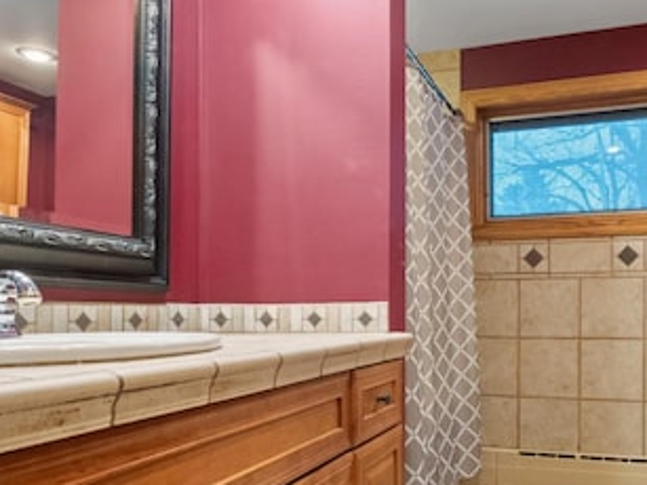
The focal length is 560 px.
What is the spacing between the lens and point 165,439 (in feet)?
2.03

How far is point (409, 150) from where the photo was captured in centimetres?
186

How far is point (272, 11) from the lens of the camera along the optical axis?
62.6 inches

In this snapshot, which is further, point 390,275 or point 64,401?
point 390,275

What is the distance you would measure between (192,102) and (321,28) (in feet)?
1.30

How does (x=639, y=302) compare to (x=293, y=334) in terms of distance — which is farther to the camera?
(x=639, y=302)

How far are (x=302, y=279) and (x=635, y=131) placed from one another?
76.8 inches

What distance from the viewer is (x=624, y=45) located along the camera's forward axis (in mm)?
2477

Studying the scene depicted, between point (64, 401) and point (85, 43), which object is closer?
point (64, 401)

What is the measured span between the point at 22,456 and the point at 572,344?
7.78 ft

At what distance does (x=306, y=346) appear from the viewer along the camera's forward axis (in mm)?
862

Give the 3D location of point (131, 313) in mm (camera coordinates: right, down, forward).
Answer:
(-428, 176, 1397)

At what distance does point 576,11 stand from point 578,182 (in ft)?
2.44

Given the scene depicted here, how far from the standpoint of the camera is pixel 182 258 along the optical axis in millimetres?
1554

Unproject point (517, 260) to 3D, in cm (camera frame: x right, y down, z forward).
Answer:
(94, 9, 256)

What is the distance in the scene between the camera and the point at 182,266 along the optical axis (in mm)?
1552

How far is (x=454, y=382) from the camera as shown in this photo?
2.14 meters

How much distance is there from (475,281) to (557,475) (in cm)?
98

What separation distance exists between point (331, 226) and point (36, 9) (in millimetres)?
734

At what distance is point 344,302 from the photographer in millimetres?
1402

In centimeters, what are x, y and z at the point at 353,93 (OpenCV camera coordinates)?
(9, -36, 145)

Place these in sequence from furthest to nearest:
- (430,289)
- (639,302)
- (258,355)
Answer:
(639,302), (430,289), (258,355)

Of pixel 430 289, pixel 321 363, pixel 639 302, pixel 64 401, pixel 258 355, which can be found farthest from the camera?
pixel 639 302
